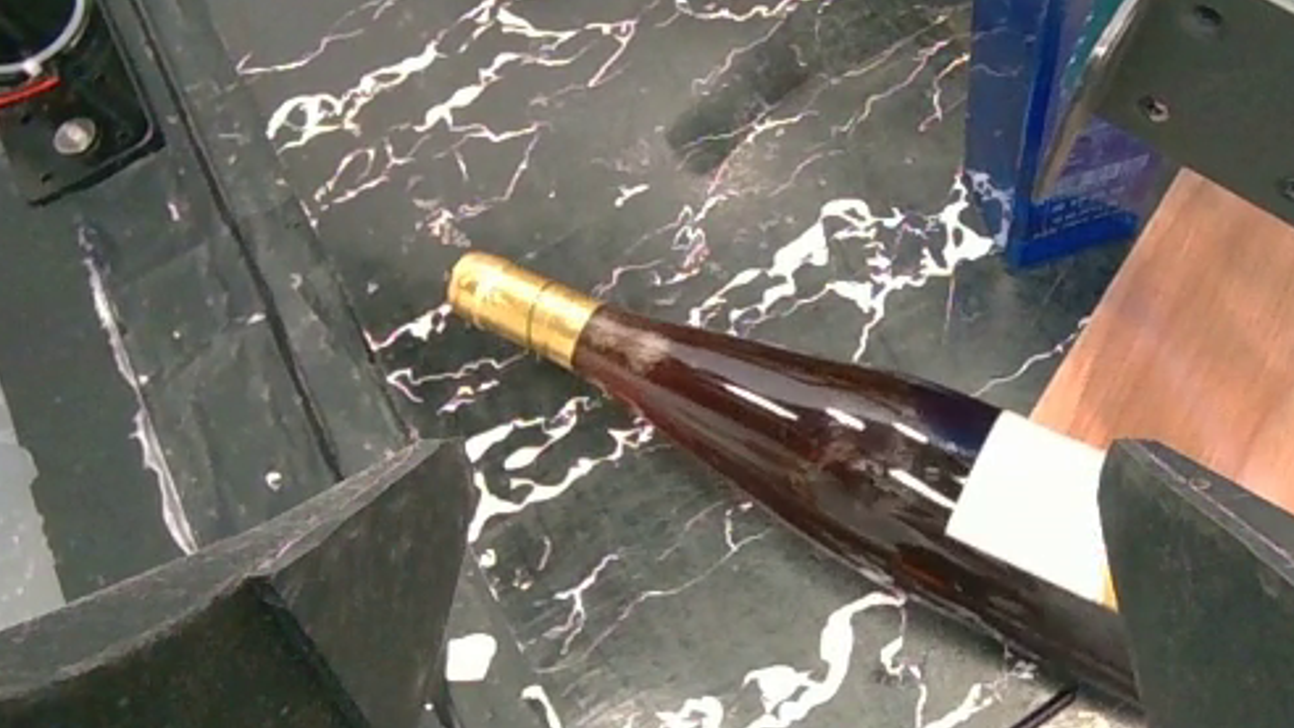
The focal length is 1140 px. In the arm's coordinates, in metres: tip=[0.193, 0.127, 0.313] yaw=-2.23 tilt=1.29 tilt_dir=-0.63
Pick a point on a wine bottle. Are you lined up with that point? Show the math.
Wine bottle: pixel (924, 484)
Where the gripper would land if lowered straight down: (858, 690)
Offset right in the picture ≈ 0.026 m
Offset up in the picture ≈ 0.059 m
Picture right, in the arm's axes = (cos(yaw), sin(yaw)) = (cos(-2.23), sin(-2.23)) = (-0.612, -0.790)
Picture up, in the arm's axes = (-sin(yaw), cos(yaw)) = (0.790, -0.612)
Move = offset right × picture right + offset up × picture up = 0.026 × (-0.612, -0.790) + 0.059 × (0.790, -0.612) = (0.031, -0.057) m
Goal = tip + move = (0.193, 0.127) + (0.031, -0.057) = (0.224, 0.070) m
Distance to move = √(0.031² + (-0.057)²) = 0.065 m
Lined up (within 0.02 m)? 0.065 ≥ 0.02, so no
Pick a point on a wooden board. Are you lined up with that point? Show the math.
Wooden board: pixel (1274, 356)
Where the gripper would land if lowered straight down: (858, 690)
Offset right in the picture ≈ 0.166 m
Offset up in the picture ≈ 0.120 m
Picture right, in the arm's axes = (cos(yaw), sin(yaw)) = (cos(-2.23), sin(-2.23)) = (-0.612, -0.790)
Picture up, in the arm's axes = (-sin(yaw), cos(yaw)) = (0.790, -0.612)
Move = offset right × picture right + offset up × picture up = 0.166 × (-0.612, -0.790) + 0.120 × (0.790, -0.612) = (-0.007, -0.205) m
Goal = tip + move = (0.193, 0.127) + (-0.007, -0.205) = (0.186, -0.078) m
Distance to move = √((-0.007)² + (-0.205)²) = 0.205 m
Lined up (within 0.02 m)? 0.205 ≥ 0.02, so no
